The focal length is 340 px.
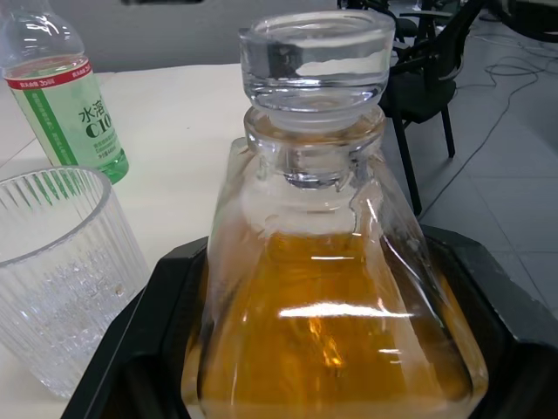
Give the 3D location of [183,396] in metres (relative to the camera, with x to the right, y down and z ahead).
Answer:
(-0.017, 0.035, 0.064)

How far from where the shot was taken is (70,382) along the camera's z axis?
158mm

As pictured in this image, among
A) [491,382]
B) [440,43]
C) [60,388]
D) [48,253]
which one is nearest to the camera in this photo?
[491,382]

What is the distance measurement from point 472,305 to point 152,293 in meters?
0.062

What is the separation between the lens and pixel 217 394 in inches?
2.49

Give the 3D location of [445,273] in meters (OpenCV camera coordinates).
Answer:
(0.036, 0.014, 0.074)

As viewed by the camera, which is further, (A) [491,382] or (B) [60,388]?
(B) [60,388]

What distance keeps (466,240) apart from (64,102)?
0.301 meters

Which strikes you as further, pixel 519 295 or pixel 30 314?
pixel 30 314

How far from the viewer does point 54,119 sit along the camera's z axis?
27.5 centimetres

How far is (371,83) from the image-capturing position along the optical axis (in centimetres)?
6.7

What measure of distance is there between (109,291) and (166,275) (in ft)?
0.297

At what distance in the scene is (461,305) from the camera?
68 mm

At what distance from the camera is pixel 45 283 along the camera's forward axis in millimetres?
125

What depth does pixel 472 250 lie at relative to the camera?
0.073m

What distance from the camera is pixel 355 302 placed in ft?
0.230

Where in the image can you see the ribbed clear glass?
[60,261]
